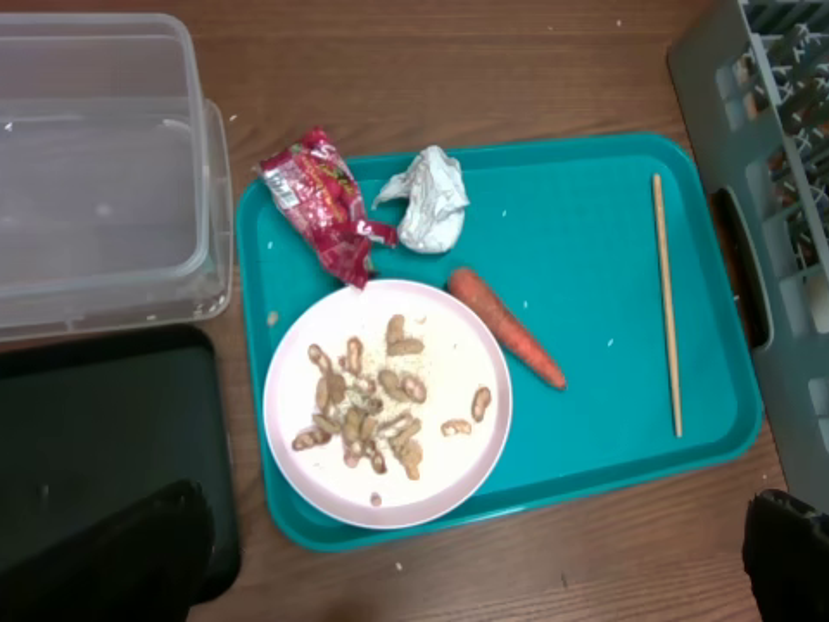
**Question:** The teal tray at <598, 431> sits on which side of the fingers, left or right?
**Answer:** right

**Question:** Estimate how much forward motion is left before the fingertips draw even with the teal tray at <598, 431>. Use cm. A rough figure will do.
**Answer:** ~31 centimetres

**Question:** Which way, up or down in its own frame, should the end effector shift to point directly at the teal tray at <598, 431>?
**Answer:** down

